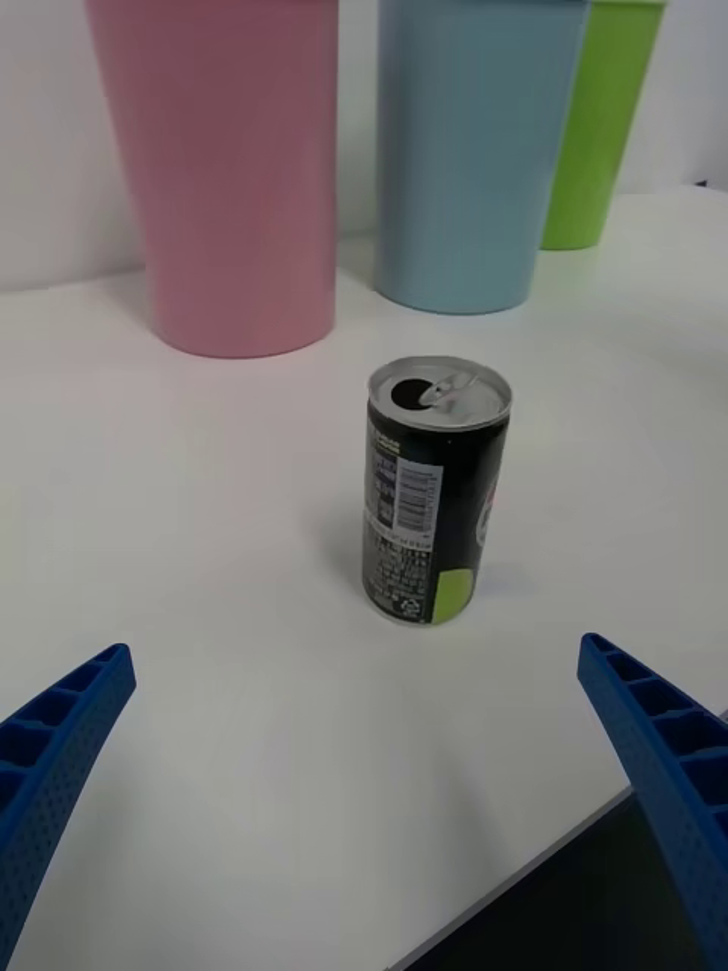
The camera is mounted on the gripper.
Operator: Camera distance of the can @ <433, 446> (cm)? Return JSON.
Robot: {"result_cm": 20.2}
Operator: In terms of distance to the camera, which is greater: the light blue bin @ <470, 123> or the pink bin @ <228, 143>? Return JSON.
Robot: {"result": "light blue bin"}
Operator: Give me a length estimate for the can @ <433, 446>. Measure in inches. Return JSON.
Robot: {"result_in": 4.4}
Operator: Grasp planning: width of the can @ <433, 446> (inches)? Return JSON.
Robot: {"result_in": 1.9}
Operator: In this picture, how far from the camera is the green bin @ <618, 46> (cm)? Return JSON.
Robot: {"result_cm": 55.6}
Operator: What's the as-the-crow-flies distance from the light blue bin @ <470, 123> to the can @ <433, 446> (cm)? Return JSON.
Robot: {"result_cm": 35.5}
